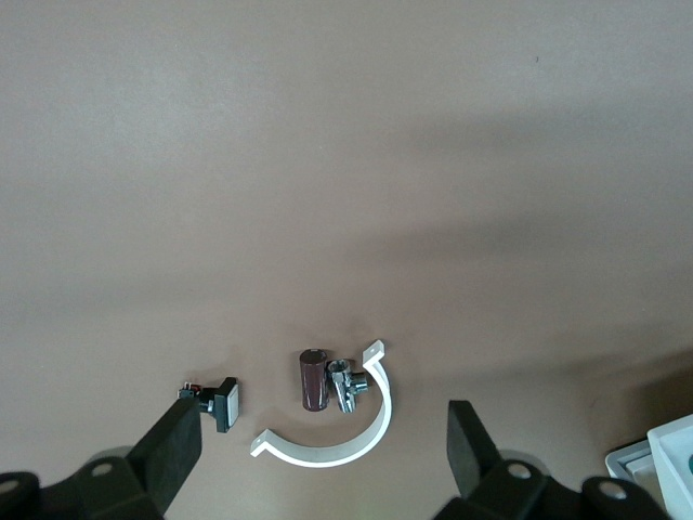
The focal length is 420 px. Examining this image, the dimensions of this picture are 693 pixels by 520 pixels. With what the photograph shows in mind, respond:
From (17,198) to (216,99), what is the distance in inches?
8.42

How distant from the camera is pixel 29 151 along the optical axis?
0.378 meters

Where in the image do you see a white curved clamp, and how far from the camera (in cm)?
[387, 418], 46.2 cm

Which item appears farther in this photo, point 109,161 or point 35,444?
point 35,444

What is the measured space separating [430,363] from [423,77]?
29.2cm

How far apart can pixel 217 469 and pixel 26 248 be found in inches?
12.71

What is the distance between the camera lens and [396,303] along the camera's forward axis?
44.0cm

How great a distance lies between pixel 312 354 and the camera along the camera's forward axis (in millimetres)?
447

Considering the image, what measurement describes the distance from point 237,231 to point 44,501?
32.4 cm

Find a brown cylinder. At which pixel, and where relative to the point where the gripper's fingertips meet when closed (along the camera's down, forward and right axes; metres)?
(315, 379), offset (0.058, 0.274, -0.025)

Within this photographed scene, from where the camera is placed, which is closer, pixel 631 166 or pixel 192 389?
pixel 631 166

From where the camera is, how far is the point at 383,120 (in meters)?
0.379

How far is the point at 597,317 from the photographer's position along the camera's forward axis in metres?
0.452

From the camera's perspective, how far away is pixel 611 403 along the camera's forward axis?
49.1 cm

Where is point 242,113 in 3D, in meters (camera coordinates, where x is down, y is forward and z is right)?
(-0.135, 0.373, -0.096)

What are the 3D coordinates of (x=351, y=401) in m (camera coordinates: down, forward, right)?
(0.150, 0.460, 0.002)

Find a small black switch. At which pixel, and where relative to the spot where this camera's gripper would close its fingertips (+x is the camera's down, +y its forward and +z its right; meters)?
(222, 404), offset (0.085, 0.276, -0.124)

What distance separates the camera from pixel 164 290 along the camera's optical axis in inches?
16.84

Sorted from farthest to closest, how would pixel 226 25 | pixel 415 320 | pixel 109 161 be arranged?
pixel 415 320
pixel 109 161
pixel 226 25

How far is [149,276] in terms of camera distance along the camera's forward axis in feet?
1.386
